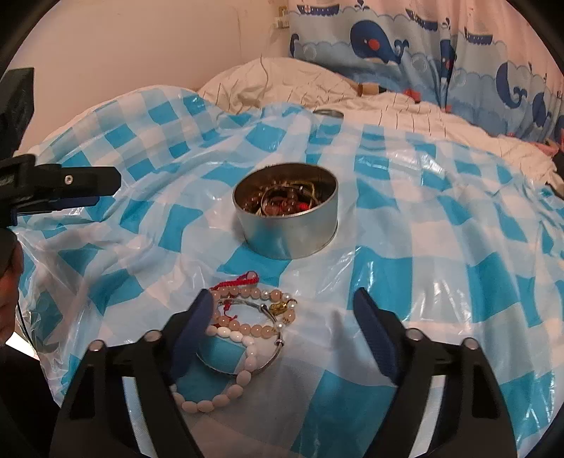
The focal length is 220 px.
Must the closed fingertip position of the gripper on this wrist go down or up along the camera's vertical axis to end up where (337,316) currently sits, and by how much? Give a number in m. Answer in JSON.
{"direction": "down", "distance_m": 0.019}

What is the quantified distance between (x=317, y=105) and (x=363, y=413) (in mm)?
835

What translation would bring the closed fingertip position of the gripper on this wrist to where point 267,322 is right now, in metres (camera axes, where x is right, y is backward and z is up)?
(-0.012, -0.014, -0.023)

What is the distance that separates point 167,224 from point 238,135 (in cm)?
18.8

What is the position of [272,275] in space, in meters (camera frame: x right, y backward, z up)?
(-0.009, -0.176, -0.032)

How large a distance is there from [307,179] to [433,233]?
143 millimetres

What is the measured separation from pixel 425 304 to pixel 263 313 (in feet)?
0.39

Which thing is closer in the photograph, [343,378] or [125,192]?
[343,378]

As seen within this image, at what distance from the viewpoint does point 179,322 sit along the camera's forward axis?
0.08 metres

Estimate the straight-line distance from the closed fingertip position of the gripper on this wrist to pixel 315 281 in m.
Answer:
0.04

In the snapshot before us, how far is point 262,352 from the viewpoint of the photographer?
0.12 meters

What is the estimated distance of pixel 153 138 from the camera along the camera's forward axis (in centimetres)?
34.3

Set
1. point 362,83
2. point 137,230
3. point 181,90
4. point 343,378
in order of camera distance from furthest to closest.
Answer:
point 362,83 > point 181,90 > point 137,230 > point 343,378

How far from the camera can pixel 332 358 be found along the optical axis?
115 mm

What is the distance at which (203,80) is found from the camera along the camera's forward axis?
0.75 metres

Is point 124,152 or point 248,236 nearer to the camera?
point 248,236

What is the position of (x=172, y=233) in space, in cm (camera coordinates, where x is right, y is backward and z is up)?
(-12.0, -21.4, 0.4)

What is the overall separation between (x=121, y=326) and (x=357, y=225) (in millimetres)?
219

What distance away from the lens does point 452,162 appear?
1.041 ft

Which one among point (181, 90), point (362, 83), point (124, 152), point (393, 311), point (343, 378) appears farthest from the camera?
point (362, 83)

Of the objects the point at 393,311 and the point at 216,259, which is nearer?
the point at 393,311

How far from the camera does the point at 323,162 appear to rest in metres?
0.31

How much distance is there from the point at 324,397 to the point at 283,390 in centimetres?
2.3

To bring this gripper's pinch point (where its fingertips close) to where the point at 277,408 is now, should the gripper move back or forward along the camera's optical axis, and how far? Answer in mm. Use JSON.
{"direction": "back", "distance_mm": 39}

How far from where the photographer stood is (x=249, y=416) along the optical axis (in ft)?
0.28

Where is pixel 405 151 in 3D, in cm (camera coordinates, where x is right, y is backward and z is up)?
(21.4, -31.6, 14.9)

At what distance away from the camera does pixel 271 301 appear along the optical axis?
0.507 feet
